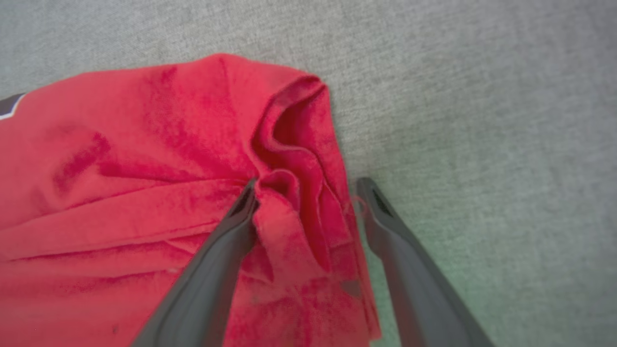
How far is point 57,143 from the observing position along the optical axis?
10.7 cm

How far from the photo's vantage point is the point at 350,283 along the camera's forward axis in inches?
3.69

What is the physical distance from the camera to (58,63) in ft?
0.42

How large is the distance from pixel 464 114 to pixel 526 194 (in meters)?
0.04

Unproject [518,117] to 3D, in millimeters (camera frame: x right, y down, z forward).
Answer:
(75, -19, 81)

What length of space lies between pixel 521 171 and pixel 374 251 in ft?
0.20

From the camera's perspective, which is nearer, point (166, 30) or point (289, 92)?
point (289, 92)

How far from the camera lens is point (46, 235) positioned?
0.349 feet

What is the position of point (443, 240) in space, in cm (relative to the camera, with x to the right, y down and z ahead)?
(5.1, 2.6, 8.6)

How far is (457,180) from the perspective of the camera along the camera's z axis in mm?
85

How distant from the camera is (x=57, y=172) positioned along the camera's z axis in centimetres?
10.7

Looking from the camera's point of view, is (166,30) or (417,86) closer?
(417,86)

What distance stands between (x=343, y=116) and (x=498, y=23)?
6.5cm

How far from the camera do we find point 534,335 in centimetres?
7.8

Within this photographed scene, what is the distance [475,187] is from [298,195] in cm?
6.5

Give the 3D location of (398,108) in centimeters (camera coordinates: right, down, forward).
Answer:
(3.5, -2.4, 8.9)

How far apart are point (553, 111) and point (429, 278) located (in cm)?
7.5

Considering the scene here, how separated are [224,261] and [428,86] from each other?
3.65 inches

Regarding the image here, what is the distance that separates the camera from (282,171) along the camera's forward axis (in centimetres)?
9.2

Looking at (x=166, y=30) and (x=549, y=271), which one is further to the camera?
(x=166, y=30)

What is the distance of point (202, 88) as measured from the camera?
0.320 ft
